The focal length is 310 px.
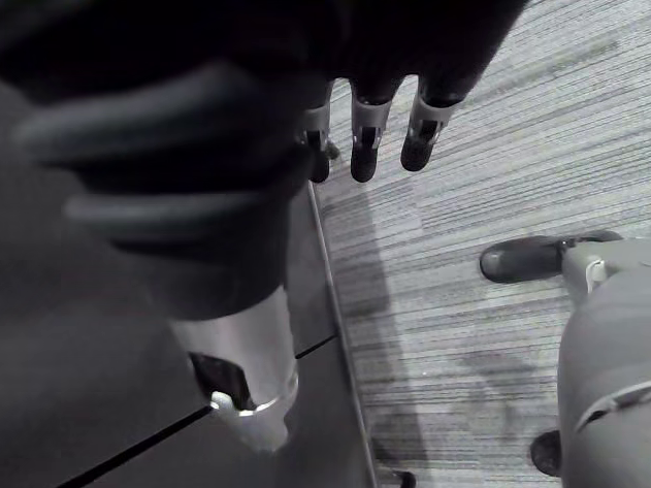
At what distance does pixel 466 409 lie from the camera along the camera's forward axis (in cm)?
53.4

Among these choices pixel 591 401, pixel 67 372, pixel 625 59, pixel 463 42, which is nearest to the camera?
pixel 463 42

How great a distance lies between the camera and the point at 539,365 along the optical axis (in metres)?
0.497

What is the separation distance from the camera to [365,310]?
61.9 cm

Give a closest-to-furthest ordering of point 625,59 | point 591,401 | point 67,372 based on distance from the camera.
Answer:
point 591,401 → point 67,372 → point 625,59

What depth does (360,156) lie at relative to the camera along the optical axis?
0.171 metres

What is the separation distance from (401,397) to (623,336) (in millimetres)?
520

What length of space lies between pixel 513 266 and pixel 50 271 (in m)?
0.574

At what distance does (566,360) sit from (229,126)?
0.169 m

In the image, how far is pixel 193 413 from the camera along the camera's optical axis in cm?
19.9

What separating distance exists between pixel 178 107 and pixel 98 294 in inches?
6.68

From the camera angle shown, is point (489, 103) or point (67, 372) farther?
point (489, 103)

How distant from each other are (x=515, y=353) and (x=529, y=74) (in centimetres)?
46.3

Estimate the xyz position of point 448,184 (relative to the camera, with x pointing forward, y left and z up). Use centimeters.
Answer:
(57.5, -22.2, 10.8)

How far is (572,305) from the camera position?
48.7 centimetres

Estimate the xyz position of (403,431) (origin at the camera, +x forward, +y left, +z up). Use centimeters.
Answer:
(57.3, -14.6, -35.1)

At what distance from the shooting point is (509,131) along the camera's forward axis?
0.542m

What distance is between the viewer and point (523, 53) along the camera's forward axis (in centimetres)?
54.3

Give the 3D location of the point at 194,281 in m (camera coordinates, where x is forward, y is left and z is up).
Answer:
(0.049, 0.021, -0.006)

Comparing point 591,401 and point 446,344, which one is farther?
point 446,344

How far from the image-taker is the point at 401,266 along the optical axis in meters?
0.597

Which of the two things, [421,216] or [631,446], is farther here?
[421,216]

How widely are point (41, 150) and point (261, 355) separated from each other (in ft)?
0.154
